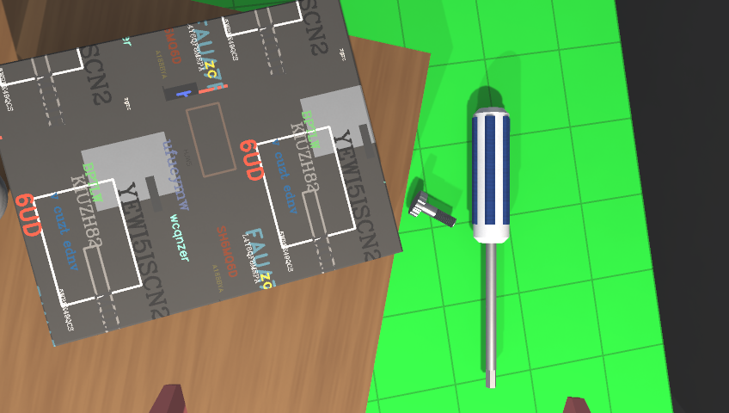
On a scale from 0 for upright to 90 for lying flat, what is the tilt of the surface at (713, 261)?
Around 0°.
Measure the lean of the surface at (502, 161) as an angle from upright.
Around 83°.
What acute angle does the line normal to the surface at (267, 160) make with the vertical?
Around 0°.
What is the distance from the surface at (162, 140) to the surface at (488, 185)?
Around 166 millimeters.
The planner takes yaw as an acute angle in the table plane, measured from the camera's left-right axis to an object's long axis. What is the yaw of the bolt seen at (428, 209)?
Around 28°.
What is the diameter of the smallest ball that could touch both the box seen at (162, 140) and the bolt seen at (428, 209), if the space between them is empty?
Around 17 millimeters.
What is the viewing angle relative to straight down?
Around 8°.
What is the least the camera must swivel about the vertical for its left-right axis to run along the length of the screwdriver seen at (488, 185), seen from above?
Around 90°.
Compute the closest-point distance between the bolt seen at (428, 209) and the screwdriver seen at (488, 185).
Around 8 millimeters.
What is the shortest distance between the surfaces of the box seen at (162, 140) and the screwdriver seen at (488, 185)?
Around 48 millimeters.
